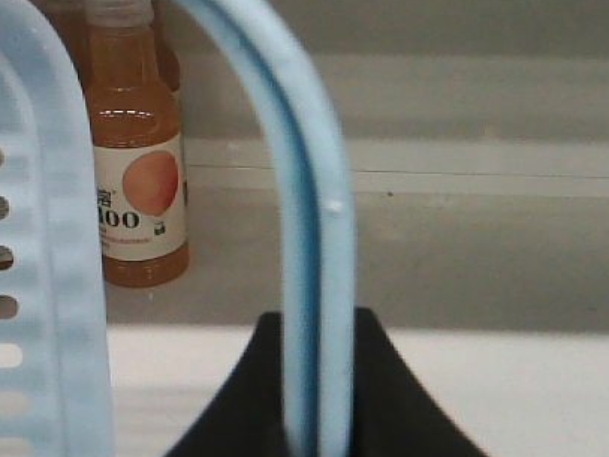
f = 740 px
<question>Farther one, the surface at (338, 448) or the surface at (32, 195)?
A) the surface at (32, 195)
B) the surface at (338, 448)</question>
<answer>A</answer>
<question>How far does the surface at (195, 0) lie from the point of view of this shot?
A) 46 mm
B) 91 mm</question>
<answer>B</answer>
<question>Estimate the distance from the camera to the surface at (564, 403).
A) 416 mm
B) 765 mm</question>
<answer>A</answer>
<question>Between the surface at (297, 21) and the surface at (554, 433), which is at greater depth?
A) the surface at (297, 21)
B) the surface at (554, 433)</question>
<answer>A</answer>
